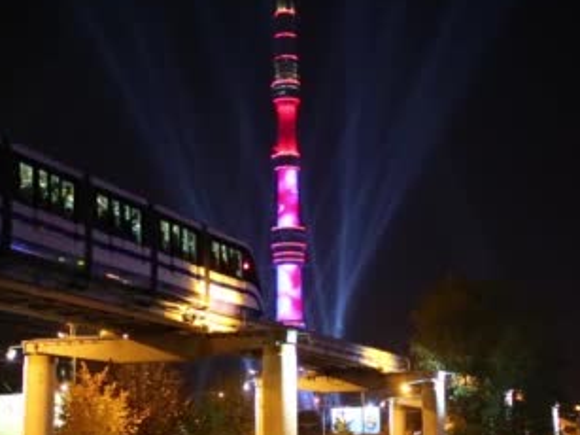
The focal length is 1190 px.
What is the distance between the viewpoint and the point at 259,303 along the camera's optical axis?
62451 millimetres

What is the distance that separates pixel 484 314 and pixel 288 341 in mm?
17380

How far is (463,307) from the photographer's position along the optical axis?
241 ft

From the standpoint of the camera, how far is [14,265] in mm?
38253

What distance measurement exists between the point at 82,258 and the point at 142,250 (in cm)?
554

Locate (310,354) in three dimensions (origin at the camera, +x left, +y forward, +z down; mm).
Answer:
(-1246, 71366, 8206)

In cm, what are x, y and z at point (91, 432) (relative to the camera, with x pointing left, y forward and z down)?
(1005, 6040, 1086)

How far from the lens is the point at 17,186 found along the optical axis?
3895cm

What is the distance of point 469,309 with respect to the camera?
241 feet

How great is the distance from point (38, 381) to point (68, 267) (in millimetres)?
15970

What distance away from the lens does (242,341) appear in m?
60.4

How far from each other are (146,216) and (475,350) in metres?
30.4

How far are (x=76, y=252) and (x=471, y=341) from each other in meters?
35.9

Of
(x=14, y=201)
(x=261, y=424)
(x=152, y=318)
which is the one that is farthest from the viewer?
(x=261, y=424)

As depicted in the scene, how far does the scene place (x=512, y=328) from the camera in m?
72.2

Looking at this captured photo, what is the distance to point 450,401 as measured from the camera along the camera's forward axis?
248ft

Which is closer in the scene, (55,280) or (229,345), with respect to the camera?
(55,280)

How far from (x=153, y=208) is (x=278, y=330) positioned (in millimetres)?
13793

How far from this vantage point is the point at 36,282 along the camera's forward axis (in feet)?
131

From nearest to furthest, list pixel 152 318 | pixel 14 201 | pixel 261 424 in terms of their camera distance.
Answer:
1. pixel 14 201
2. pixel 152 318
3. pixel 261 424

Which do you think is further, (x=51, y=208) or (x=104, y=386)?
(x=104, y=386)

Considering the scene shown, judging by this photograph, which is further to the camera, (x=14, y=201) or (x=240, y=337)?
(x=240, y=337)

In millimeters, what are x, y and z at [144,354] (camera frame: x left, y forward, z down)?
(7361, 60191, 6925)
